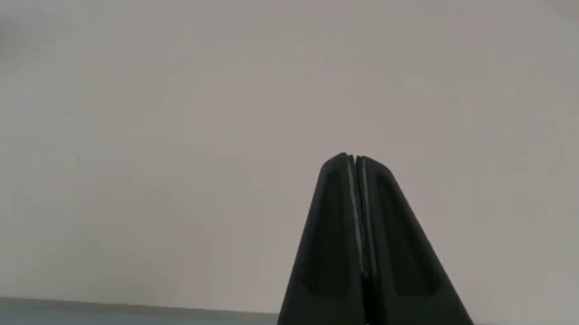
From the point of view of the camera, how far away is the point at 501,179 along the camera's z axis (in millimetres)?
366

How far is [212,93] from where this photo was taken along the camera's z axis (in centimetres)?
44.2

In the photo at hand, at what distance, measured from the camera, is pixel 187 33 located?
1.699 feet

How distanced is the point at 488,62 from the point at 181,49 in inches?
14.36

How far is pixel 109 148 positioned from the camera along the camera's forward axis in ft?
1.281

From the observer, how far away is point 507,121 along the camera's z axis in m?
0.417

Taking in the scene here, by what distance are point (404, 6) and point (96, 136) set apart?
0.425 metres

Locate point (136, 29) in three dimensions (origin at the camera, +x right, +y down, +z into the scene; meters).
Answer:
(-0.183, -0.161, 0.523)

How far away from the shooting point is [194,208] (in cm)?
34.8

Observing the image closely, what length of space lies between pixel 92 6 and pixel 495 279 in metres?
0.560

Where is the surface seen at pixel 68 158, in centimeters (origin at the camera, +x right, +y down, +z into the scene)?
(-19.4, -0.3, 38.2)

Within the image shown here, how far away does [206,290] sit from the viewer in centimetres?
30.2

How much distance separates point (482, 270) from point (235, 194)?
0.210 meters

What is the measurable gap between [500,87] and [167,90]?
365 mm

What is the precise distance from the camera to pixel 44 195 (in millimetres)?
355

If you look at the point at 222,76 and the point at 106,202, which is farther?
the point at 222,76

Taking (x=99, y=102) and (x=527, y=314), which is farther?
(x=99, y=102)

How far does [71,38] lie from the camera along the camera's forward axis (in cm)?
50.9

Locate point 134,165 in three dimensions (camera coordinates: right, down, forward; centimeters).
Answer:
(-13.6, 0.3, 37.7)

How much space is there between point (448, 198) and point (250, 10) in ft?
1.179

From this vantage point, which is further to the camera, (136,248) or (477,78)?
(477,78)
